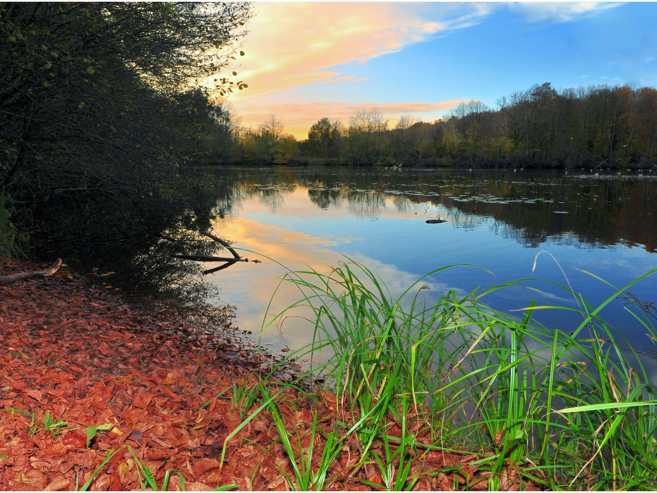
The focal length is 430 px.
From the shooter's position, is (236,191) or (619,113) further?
(619,113)

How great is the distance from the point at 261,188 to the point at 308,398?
3147cm

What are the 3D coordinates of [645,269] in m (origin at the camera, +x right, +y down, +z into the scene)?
(7.55, 0.55, 10.27)

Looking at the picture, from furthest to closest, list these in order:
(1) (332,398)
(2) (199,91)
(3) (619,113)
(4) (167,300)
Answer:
(3) (619,113), (2) (199,91), (4) (167,300), (1) (332,398)

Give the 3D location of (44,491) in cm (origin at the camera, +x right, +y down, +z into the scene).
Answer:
(-164, 141, 247)

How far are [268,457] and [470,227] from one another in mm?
15018

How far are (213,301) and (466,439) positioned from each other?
19.0 feet

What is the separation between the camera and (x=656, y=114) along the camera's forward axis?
199 feet

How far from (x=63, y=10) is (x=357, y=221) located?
1273 centimetres

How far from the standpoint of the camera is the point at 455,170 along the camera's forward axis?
68.1 metres

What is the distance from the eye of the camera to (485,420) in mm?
2922

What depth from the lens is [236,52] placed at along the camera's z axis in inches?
391

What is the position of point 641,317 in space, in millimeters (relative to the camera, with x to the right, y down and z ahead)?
(5241, 1188, 7208)

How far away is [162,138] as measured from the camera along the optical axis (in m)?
10.9

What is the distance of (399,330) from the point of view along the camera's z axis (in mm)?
3524

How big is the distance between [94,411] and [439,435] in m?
2.65

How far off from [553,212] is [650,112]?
57182mm

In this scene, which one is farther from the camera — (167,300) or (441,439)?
(167,300)

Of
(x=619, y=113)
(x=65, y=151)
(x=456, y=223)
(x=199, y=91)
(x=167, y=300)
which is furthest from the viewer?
(x=619, y=113)

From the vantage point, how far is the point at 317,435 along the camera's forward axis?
3105 mm

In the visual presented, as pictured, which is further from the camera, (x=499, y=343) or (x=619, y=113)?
(x=619, y=113)

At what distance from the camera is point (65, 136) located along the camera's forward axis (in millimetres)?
9595

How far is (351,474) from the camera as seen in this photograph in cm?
267
